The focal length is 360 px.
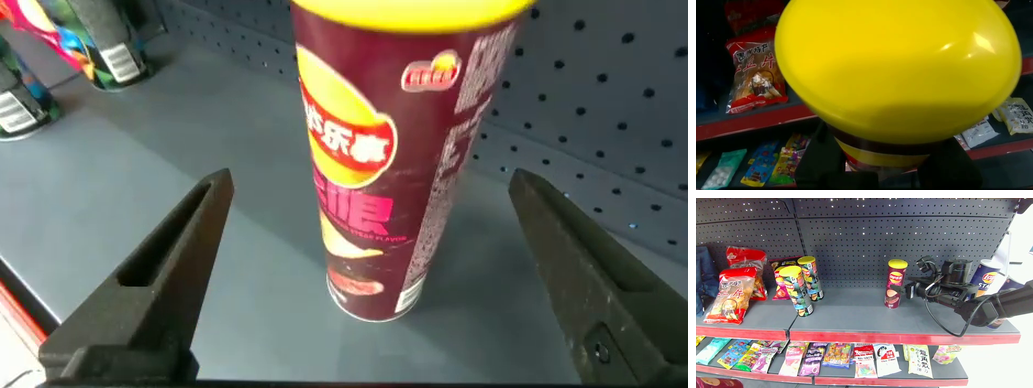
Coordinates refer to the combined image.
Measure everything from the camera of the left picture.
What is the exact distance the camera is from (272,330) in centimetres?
23.0

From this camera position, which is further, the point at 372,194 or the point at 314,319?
the point at 314,319

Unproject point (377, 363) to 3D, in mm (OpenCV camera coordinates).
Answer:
(20, 103, 219)

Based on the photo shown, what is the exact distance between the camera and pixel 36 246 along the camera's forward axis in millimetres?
266

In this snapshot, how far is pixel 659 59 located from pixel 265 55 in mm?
330

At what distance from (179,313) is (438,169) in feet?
0.276

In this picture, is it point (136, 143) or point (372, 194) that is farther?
point (136, 143)

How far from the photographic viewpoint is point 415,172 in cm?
11.5

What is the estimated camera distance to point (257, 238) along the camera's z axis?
27.2 centimetres

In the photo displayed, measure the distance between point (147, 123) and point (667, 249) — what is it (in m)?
0.446

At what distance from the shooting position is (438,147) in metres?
0.108

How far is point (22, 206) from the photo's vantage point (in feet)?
0.948

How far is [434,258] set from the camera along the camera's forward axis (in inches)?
10.39

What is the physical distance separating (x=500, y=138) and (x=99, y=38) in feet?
1.227

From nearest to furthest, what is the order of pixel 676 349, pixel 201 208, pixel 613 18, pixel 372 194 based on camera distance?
pixel 676 349, pixel 201 208, pixel 372 194, pixel 613 18

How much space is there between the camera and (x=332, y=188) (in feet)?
0.442

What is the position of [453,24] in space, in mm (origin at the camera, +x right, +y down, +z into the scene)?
(23, -35, 75)
